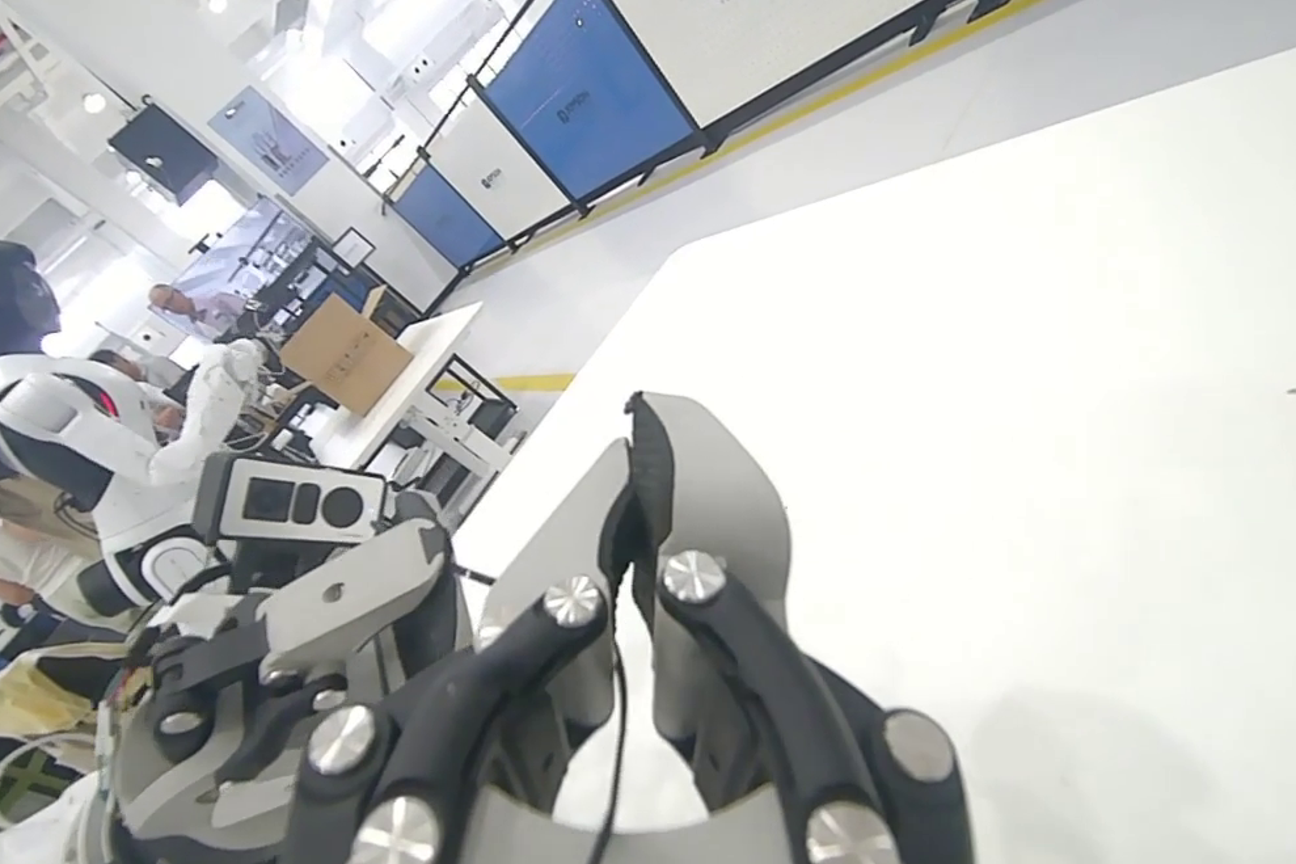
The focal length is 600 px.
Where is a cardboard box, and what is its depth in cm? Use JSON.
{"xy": [341, 349], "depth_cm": 155.8}
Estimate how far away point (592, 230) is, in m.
3.538
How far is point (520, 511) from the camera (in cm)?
54.8
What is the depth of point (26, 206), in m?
3.912
